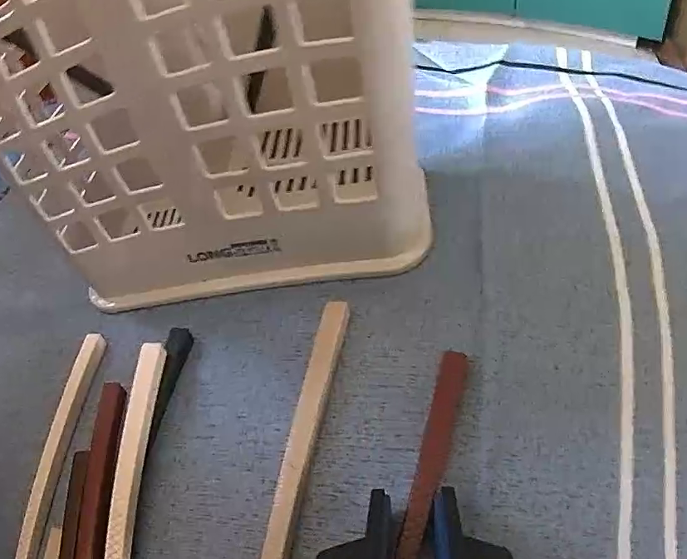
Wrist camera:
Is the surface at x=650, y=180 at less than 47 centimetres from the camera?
yes
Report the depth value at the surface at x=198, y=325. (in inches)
That's 7.4 inches.
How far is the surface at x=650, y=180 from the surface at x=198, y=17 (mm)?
The distance is about 183 millimetres.
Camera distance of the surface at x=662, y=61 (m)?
Close to 1.153 metres.
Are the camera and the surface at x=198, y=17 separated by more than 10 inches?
no
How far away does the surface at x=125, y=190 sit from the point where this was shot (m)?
Estimated at 0.161 metres.
